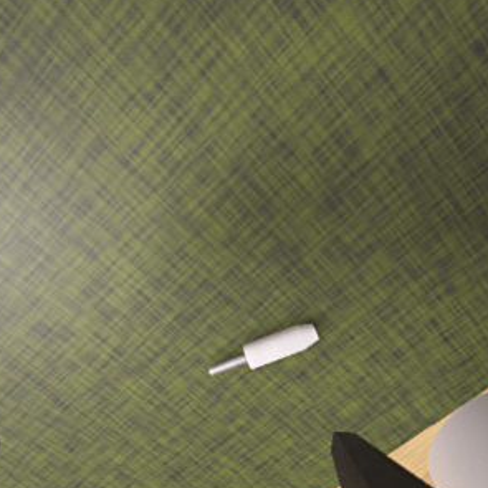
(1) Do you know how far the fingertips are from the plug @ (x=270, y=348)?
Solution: 76 millimeters.
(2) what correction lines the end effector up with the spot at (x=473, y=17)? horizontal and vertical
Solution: Right: 98 millimeters, then up: 107 millimeters.
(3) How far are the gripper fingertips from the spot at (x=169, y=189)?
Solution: 91 millimeters.
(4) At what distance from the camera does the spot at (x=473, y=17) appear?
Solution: 133 millimeters.
